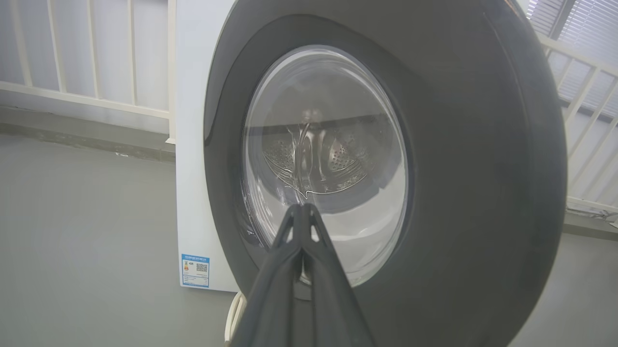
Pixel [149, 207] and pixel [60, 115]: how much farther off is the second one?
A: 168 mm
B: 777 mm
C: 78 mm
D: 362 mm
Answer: D
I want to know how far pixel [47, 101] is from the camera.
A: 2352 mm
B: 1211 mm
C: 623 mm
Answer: B
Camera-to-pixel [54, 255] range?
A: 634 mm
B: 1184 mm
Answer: A
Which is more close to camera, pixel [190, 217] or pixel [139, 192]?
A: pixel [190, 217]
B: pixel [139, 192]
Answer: A
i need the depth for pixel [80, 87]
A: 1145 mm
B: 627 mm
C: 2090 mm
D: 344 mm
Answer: A
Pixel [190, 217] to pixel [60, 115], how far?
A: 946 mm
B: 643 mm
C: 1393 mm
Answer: C
